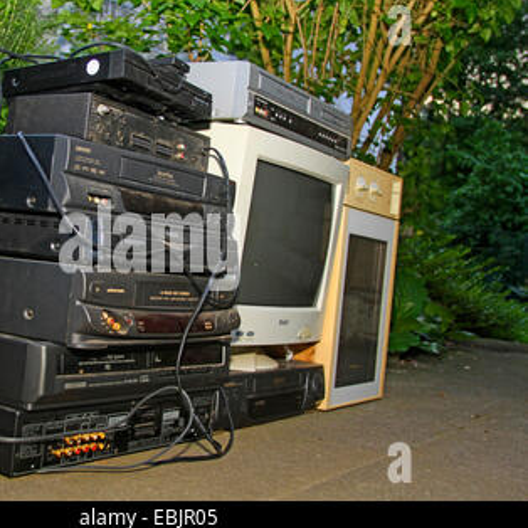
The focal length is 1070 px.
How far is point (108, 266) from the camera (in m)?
1.513
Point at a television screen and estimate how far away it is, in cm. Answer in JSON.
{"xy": [285, 237], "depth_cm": 192.9}
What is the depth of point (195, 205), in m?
1.668
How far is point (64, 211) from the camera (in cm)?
146.5
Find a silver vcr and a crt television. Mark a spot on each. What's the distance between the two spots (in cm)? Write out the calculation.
Silver vcr: at (273, 105), depth ≈ 183.9 cm
Crt television: at (281, 231), depth ≈ 191.5 cm
Difference in the image plane ≈ 21.5 cm
Depth difference = 191.5 − 183.9 = 7.6 cm
Total distance = √(difference in the image plane² + depth difference²) = √(21.5² + 7.6²) = 22.8 cm
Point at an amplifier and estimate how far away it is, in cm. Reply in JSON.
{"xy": [39, 427], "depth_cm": 146.4}
